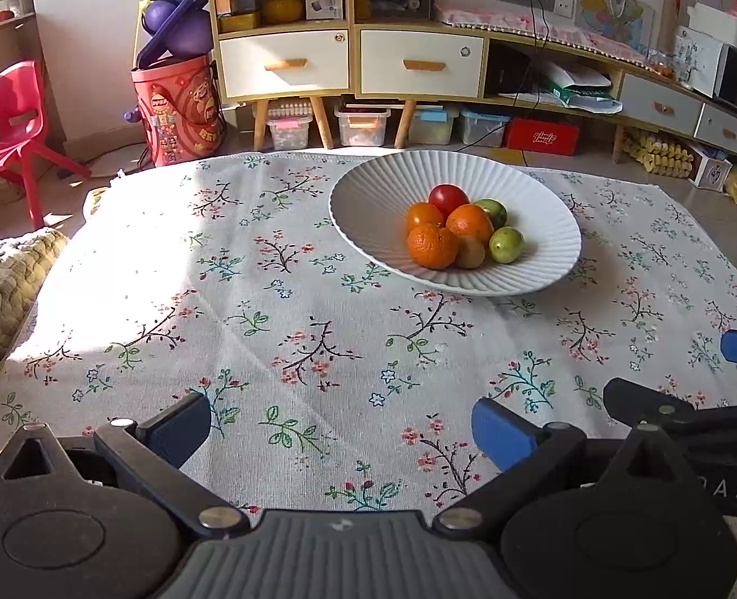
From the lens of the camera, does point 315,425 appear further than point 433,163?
No

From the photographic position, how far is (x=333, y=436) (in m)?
0.216

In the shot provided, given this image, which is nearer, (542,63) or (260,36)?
(260,36)

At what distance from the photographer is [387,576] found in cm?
4.7

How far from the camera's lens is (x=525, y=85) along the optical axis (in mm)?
1107

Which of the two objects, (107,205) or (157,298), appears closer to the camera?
(157,298)

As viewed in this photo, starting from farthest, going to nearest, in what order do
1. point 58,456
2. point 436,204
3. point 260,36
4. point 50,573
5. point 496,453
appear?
point 260,36 > point 436,204 > point 496,453 > point 58,456 > point 50,573

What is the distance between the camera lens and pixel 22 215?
97.2cm

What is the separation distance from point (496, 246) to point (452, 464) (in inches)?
6.36

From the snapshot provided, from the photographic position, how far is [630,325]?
28.5 centimetres

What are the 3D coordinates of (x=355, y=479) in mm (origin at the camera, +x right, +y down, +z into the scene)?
(-6, 94, 199)

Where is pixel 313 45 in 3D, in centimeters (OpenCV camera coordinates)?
(-13.8, -68.7, 94.7)

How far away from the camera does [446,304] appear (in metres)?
0.289

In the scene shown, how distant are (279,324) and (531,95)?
4.002ft

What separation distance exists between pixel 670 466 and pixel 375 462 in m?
0.163

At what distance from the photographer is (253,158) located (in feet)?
1.385

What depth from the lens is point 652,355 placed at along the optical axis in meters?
0.264

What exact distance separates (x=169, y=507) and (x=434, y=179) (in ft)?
1.206

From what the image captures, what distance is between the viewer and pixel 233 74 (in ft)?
3.178

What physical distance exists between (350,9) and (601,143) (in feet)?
3.558

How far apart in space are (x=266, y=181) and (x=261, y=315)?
18.2 centimetres

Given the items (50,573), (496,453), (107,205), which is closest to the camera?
(50,573)

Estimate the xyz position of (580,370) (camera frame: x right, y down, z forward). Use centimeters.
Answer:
(14.6, 4.8, 25.1)
